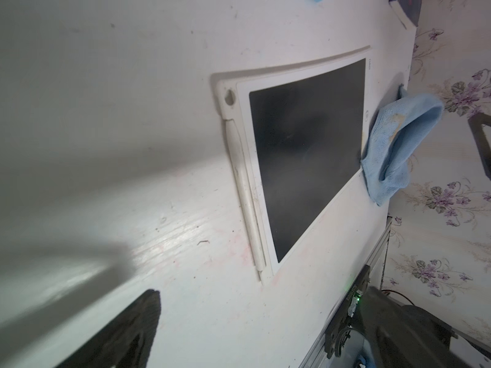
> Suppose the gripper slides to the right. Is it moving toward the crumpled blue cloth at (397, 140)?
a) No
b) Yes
b
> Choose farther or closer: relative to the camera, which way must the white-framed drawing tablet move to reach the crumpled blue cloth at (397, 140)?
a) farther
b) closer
a
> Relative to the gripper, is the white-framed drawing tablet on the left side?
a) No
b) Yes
a
